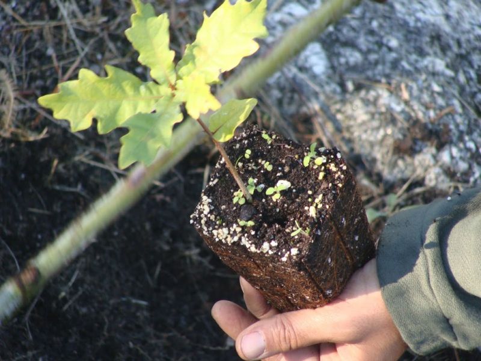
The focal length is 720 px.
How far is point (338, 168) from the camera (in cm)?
46.1
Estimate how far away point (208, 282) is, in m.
0.686
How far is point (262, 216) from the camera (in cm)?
46.0
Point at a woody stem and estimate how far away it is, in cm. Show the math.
Location: (226, 161)
Edge pixels: (199, 118), (251, 202)
Apparent size = √((251 − 199)² + (202 − 118)²) = 99 px
Real size ≈ 6.0 cm
Depth = focal length × real size ÷ apparent size = 720 × 6.0 ÷ 99 = 43.6 cm
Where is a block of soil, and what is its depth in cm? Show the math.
Location: (286, 219)
Edge pixels: (225, 145), (344, 286)
Apparent size = √((344 − 225)² + (286 − 145)²) = 185 px
Real size ≈ 11.9 cm
Depth = focal length × real size ÷ apparent size = 720 × 11.9 ÷ 185 = 46.3 cm
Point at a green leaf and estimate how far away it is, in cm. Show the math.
Location: (103, 98)
Edge pixels: (42, 106), (169, 91)
Apparent size = √((169 − 42)² + (106 − 91)²) = 128 px
Real size ≈ 6.8 cm
Depth = focal length × real size ÷ apparent size = 720 × 6.8 ÷ 128 = 38.2 cm
